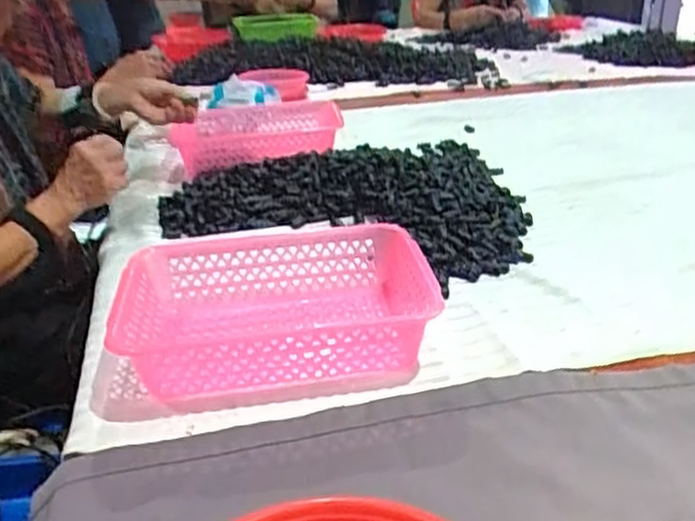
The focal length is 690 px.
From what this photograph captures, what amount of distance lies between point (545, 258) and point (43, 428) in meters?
0.753

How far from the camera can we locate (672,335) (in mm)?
725

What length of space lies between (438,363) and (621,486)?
8.43 inches

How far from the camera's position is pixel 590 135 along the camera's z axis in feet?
4.178

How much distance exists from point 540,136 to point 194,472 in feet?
3.195

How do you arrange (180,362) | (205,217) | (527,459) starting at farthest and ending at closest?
(205,217) > (180,362) > (527,459)

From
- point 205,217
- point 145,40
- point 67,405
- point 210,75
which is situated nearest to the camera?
point 67,405

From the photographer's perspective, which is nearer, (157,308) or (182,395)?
(182,395)

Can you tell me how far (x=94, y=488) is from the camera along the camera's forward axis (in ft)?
1.855

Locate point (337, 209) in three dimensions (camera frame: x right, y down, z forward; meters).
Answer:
(-0.015, -0.076, 1.029)

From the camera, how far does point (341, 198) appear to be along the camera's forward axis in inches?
40.60

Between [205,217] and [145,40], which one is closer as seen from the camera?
[205,217]

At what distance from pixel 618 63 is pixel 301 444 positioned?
172.7cm

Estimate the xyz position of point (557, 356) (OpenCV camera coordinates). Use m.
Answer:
(0.212, 0.097, 0.692)

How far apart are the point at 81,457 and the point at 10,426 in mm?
480

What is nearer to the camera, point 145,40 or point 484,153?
point 484,153

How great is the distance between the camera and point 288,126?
52.48 inches

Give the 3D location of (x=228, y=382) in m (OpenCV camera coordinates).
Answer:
(-0.111, 0.114, 0.654)

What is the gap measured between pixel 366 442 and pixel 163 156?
2.940 ft

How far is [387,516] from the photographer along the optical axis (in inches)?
19.14

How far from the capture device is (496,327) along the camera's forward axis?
0.746 meters

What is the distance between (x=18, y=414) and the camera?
0.980m

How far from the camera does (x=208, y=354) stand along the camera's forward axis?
0.625 m
